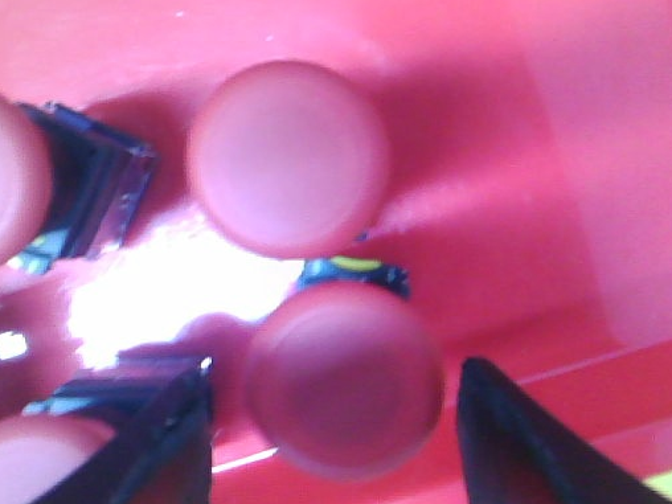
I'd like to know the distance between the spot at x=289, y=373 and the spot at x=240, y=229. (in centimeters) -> 2.8
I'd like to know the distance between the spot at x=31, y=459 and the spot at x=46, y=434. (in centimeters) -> 0.6
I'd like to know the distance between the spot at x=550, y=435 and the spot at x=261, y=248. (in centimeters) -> 6.0
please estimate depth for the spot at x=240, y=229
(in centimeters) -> 12.1
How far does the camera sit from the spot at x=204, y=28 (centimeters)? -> 19.5
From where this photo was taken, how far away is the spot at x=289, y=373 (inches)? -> 4.8
